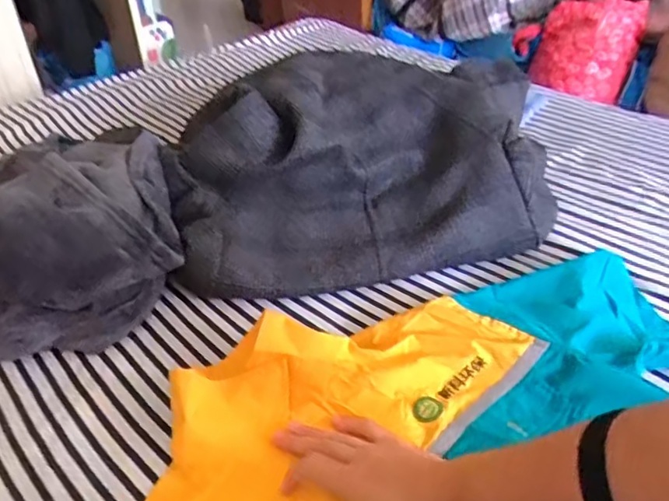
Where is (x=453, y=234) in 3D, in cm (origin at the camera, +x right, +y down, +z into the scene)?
(15.0, -2.0, 73.3)

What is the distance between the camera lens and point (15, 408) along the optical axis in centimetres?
61.7

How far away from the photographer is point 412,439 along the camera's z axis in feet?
1.845

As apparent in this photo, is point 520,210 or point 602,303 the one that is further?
point 520,210

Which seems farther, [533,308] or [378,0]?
[378,0]

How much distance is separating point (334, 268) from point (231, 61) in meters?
0.840

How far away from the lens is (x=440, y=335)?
2.068 ft

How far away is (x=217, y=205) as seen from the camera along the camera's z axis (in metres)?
0.758

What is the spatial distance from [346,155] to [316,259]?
0.150 meters

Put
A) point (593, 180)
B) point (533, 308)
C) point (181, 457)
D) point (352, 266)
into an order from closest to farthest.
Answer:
point (181, 457) → point (533, 308) → point (352, 266) → point (593, 180)

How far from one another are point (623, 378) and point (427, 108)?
43.9cm

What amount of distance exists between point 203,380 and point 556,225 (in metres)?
0.518

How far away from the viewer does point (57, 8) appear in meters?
1.603

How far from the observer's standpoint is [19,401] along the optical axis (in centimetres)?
62.3

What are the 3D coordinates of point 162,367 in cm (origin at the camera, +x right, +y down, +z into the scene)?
(-19.1, 13.0, 64.9)

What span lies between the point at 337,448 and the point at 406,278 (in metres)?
0.272

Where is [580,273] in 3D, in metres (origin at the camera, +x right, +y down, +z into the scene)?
(0.291, 0.027, 0.689)

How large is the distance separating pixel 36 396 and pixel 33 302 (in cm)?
10.1

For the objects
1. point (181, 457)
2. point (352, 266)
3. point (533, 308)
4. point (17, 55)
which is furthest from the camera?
point (17, 55)

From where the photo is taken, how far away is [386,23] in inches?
80.00

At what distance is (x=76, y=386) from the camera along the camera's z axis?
0.634m

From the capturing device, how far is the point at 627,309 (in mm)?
662

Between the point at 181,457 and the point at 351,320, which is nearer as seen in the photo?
the point at 181,457
